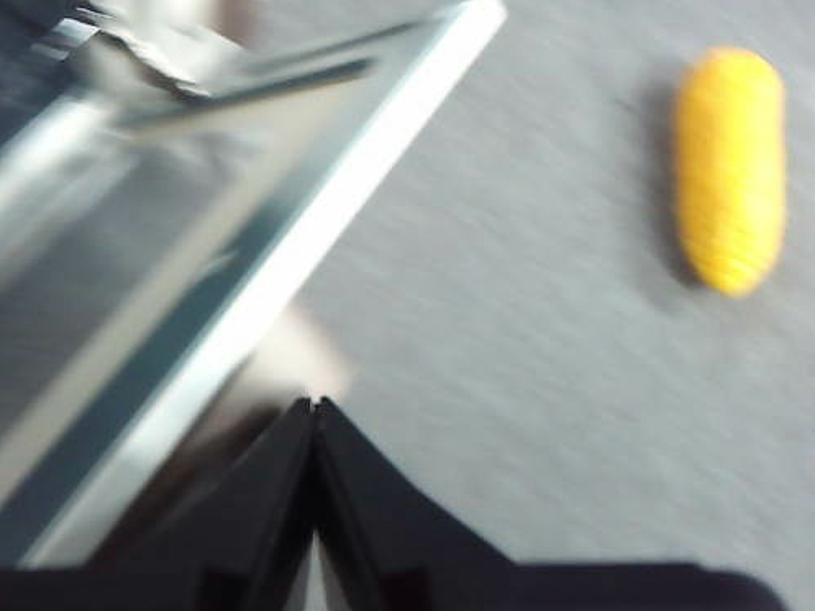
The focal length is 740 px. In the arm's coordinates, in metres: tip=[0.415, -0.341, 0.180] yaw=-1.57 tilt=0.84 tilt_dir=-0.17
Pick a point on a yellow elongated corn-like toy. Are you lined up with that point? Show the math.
Yellow elongated corn-like toy: pixel (732, 95)
Spot straight below the gripper: (236, 555)
Gap right in the image ≈ 0.225 m
Gap up in the image ≈ 0.207 m
Image right, in the arm's axes = (cos(yaw), sin(yaw)) = (cos(-1.57), sin(-1.57)) = (0.001, -1.000)
Image up, in the arm's axes = (-sin(yaw), cos(yaw)) = (1.000, 0.001)
Move = gap right × image right + gap up × image up = 0.225 × (0.001, -1.000) + 0.207 × (1.000, 0.001) = (0.207, -0.225) m
Goal = tip + move = (0.415, -0.341) + (0.207, -0.225) = (0.622, -0.566) m
Length of the move = √(0.207² + (-0.225)²) = 0.306 m
Lined up (within 0.02 m)? 0.306 ≥ 0.02, so no
